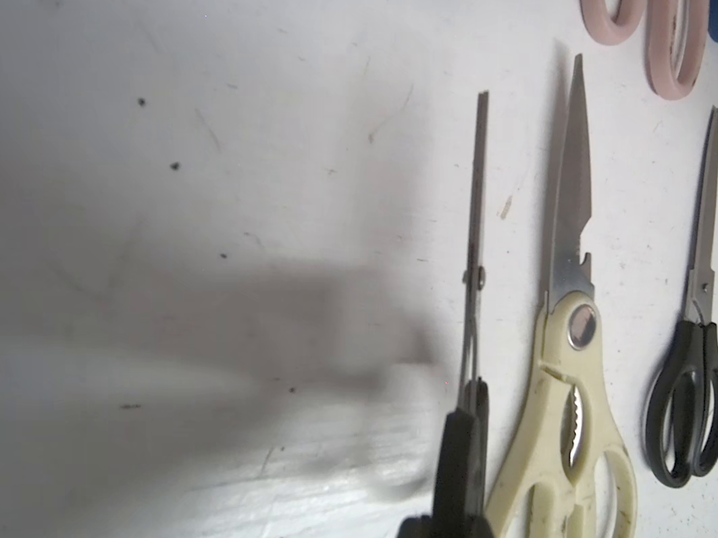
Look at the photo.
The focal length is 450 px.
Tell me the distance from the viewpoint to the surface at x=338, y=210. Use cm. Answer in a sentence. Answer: Relative to the camera, the surface at x=338, y=210 sits at a depth of 11.8 centimetres.
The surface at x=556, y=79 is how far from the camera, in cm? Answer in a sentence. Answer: Along the camera's viewing axis, the surface at x=556, y=79 is 14.6 centimetres out.
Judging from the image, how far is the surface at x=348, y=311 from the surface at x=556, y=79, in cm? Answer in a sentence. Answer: The Euclidean distance from the surface at x=348, y=311 to the surface at x=556, y=79 measures 10.2 centimetres.
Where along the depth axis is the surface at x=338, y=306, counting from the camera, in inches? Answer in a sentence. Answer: The surface at x=338, y=306 sits 4.7 inches from the camera.
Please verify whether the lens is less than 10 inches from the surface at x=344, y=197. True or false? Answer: true
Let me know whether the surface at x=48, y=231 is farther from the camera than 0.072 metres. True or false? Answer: true
